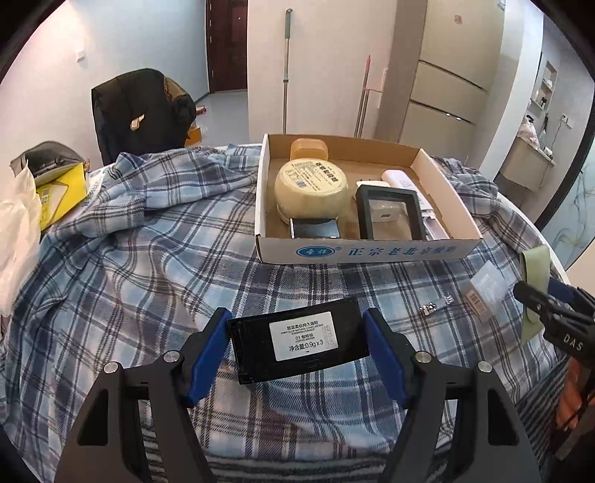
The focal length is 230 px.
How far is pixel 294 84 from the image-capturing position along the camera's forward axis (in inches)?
48.72

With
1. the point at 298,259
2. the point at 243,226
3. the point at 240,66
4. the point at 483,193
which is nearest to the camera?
the point at 298,259

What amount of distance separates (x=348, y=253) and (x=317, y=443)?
15.4 centimetres

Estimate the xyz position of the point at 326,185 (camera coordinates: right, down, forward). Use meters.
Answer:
(0.027, -0.060, 0.202)

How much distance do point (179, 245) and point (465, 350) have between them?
299 millimetres

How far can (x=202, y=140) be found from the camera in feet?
6.278

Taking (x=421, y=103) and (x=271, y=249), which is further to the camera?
(x=421, y=103)

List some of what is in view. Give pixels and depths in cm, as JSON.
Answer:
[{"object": "black case", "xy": [299, 343], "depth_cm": 10.4}]

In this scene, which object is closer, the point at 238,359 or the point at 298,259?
the point at 238,359

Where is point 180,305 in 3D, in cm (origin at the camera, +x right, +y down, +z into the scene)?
(-9.8, 4.5, 17.0)

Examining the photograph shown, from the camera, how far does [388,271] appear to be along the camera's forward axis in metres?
0.209

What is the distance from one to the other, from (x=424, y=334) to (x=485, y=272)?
10.9 cm

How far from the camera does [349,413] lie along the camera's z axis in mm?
129

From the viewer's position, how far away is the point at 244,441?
0.111 m

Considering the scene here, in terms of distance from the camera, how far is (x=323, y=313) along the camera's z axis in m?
0.110

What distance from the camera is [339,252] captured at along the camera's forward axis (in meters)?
0.190

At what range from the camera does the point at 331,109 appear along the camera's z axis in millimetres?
1376

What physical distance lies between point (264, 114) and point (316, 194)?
1.559m
